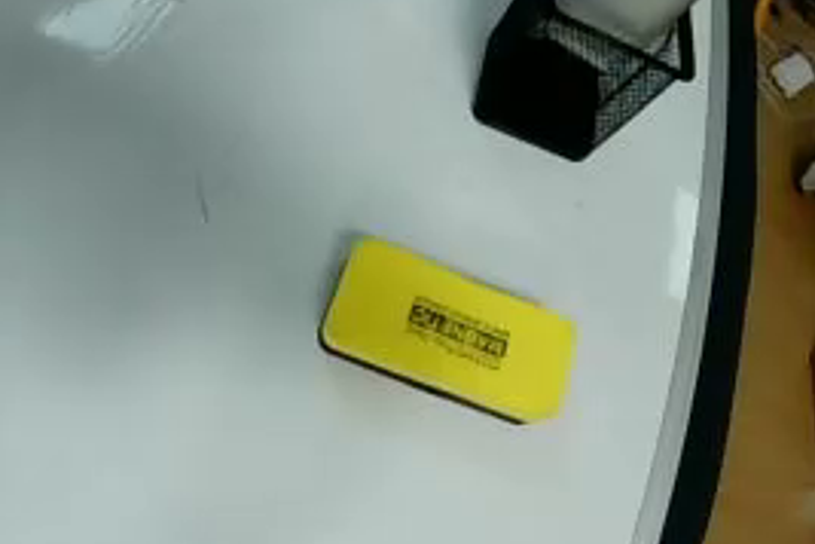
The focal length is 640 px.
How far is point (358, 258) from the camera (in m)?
0.272
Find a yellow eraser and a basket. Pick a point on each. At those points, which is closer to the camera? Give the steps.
Yellow eraser: at (407, 319), depth ≈ 26.9 cm
Basket: at (578, 111), depth ≈ 33.1 cm
Depths: 26.9 < 33.1
Answer: yellow eraser
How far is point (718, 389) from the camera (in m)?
0.331
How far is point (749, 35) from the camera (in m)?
0.427
